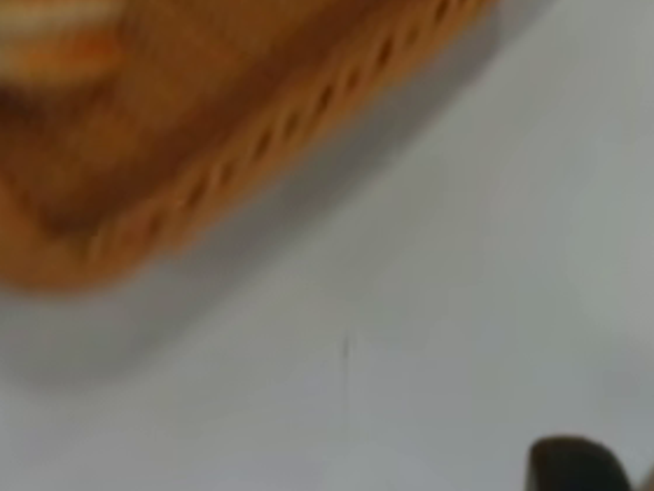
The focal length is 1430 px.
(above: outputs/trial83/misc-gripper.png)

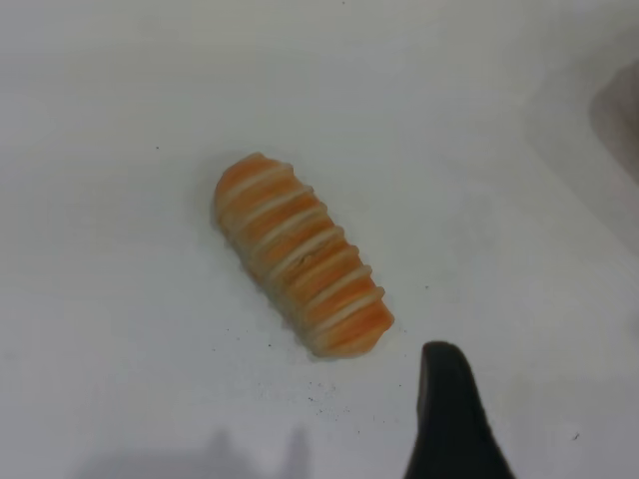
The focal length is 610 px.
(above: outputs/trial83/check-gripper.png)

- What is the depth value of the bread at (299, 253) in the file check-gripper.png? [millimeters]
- 306 mm.
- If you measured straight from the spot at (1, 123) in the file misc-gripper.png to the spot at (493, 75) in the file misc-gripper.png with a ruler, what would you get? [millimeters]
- 158 mm.
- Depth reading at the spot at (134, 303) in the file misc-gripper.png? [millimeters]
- 419 mm.
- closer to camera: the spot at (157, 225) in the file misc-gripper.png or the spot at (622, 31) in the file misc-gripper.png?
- The spot at (157, 225) in the file misc-gripper.png.
